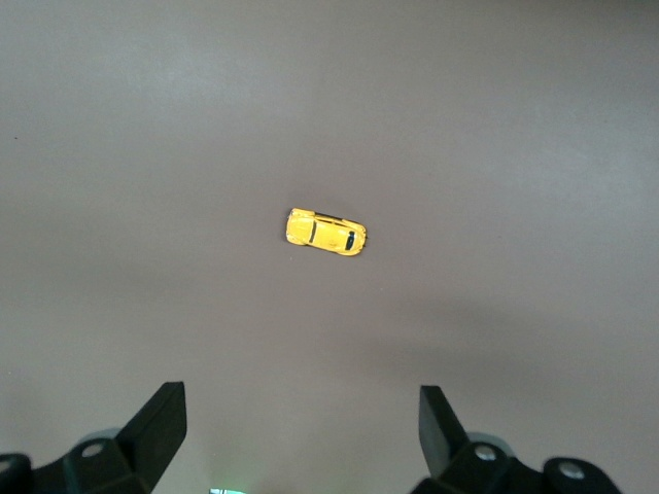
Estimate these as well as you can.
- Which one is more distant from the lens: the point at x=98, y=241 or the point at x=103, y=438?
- The point at x=98, y=241 is further.
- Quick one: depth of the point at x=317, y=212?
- Depth: 54.1 cm.
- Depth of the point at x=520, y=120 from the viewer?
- Depth: 51.1 cm.
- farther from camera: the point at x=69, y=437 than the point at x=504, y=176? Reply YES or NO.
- YES
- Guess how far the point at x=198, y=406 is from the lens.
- About 60.1 cm from the camera.
